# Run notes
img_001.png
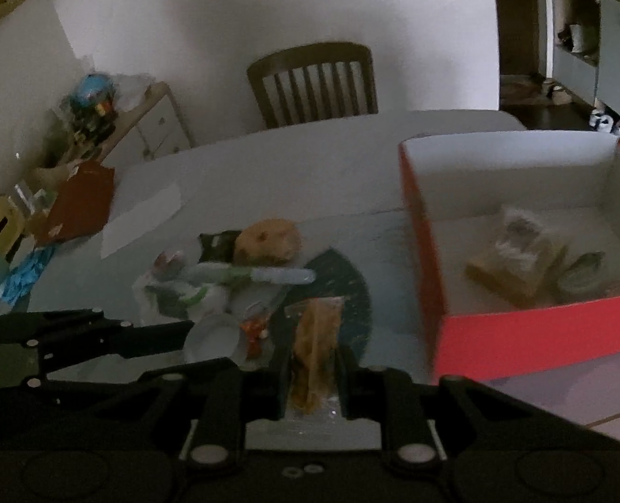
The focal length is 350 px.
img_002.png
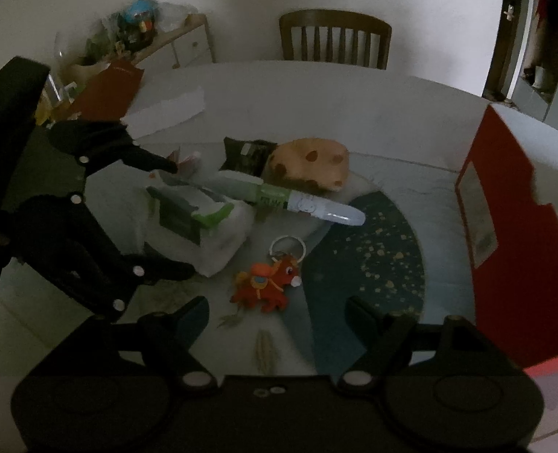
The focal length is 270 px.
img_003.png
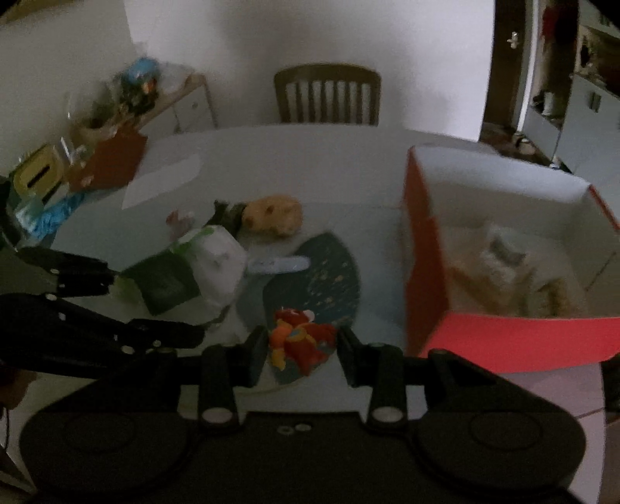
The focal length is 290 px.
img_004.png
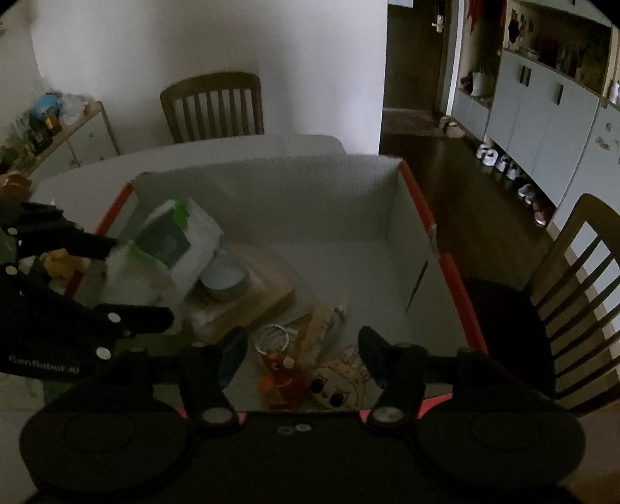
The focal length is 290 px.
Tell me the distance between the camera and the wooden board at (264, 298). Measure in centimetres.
Roughly 24.4 centimeters.

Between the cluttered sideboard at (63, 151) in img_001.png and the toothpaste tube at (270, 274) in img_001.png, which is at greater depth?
The cluttered sideboard is the farther one.

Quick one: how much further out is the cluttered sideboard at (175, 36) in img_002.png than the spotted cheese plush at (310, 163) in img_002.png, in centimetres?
Something like 54.4 centimeters.

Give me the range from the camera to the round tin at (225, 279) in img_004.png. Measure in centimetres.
It's roughly 21.9 centimeters from the lens.

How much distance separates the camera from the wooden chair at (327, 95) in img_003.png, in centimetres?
Roughly 109.0 centimeters from the viewpoint.

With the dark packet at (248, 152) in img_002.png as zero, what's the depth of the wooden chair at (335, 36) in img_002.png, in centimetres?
It's 65.4 centimeters deeper.

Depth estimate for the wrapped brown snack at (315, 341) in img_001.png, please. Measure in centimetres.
Close to 14.2 centimeters.

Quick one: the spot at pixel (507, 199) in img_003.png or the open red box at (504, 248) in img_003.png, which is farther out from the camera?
The spot at pixel (507, 199) in img_003.png is the more distant one.

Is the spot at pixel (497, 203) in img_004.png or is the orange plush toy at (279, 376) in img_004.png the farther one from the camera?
The spot at pixel (497, 203) in img_004.png is further away.

